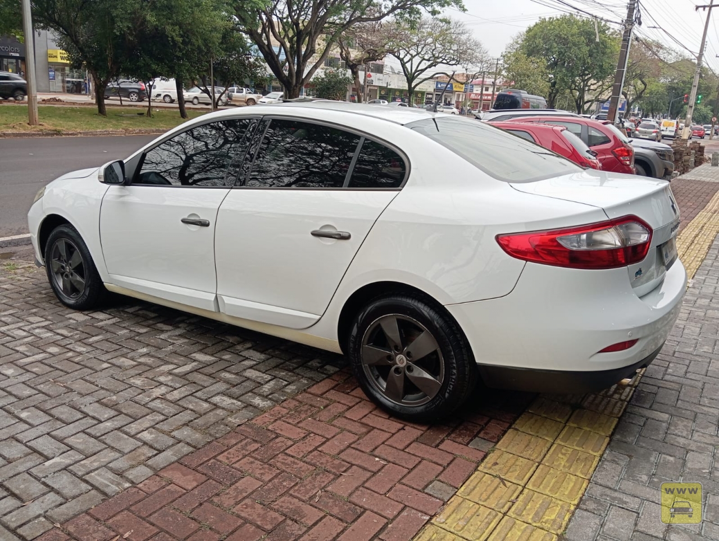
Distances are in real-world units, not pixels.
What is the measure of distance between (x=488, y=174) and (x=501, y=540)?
1718 millimetres

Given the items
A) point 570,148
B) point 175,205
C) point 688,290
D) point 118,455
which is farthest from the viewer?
point 570,148

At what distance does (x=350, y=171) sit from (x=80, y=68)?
2807cm

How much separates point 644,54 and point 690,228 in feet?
199

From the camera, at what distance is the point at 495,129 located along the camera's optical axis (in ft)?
13.8

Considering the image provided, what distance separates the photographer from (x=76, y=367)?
3951 millimetres

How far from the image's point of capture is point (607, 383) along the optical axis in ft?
9.85

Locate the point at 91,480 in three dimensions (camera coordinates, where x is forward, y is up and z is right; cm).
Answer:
(281, -93, -119)

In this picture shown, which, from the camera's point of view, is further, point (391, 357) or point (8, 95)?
point (8, 95)

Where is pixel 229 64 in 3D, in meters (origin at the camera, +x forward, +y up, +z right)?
(35.72, 11.61, -7.35)

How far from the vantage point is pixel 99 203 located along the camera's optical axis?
459 cm

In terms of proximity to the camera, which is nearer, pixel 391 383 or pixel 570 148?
pixel 391 383

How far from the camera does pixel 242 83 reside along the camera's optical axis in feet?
125

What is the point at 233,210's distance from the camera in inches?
150

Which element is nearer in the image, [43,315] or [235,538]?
[235,538]

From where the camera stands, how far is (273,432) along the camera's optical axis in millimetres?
3262

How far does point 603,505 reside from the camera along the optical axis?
2719 mm

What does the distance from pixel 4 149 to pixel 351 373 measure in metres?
15.4

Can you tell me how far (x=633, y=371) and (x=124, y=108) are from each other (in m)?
36.4

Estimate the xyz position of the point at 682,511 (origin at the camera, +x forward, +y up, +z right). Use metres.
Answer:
(2.68, -1.02, 1.37)

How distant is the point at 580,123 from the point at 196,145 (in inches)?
362

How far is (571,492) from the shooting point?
2814 millimetres

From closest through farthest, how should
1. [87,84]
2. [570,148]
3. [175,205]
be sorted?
[175,205] → [570,148] → [87,84]
